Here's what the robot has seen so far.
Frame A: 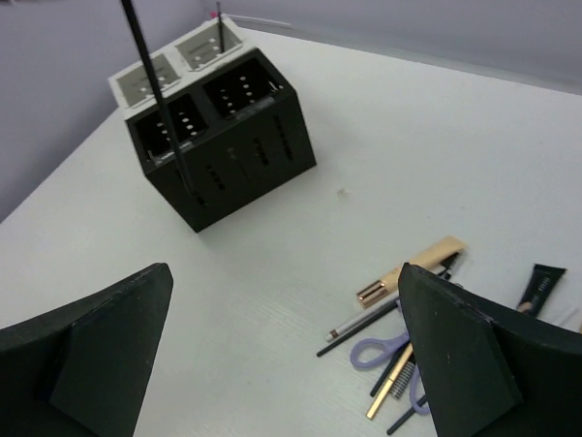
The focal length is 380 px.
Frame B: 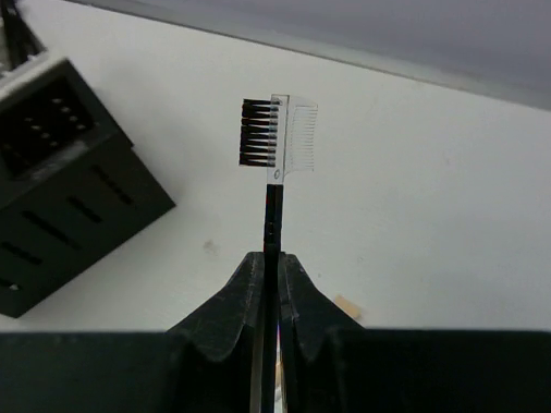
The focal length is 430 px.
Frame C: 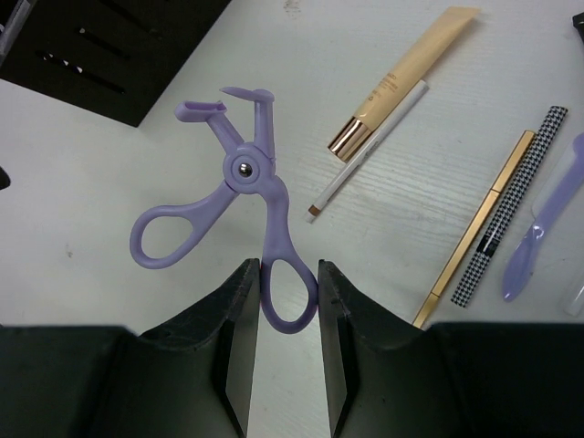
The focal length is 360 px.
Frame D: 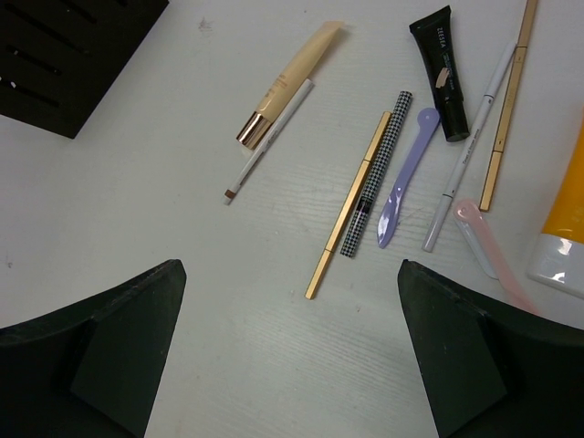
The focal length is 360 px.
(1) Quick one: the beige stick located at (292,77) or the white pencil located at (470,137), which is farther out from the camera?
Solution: I'd go with the beige stick.
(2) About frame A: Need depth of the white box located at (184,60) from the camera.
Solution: Depth: 49.1 centimetres.
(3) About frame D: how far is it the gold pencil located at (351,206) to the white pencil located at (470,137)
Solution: 9.3 centimetres or so.
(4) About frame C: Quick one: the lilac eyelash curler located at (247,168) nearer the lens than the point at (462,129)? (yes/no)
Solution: yes
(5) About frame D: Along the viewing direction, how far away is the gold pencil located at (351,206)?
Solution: 26.8 centimetres or so.
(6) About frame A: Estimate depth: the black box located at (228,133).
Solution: It's 40.9 centimetres away.
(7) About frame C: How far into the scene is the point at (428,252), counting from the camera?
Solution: About 23.3 centimetres.
